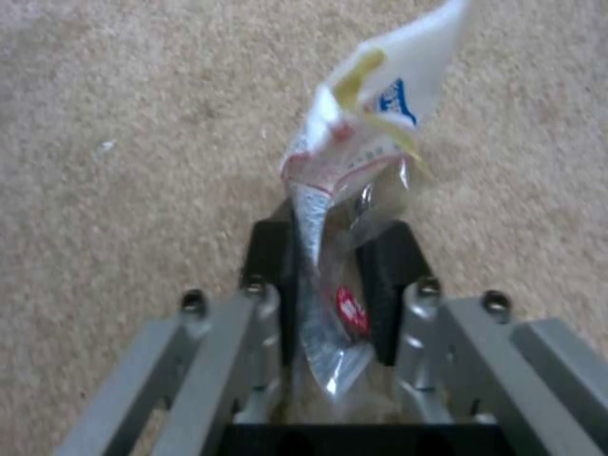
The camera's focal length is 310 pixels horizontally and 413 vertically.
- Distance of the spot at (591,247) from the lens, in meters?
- 0.133 meters.
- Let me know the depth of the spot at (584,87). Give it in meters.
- 0.190 meters.
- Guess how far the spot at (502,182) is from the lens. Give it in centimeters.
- 14.7 centimeters.
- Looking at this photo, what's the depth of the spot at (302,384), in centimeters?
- 9.7 centimeters.
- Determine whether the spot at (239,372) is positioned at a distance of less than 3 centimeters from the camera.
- No.
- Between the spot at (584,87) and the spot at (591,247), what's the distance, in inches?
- 4.1 inches.
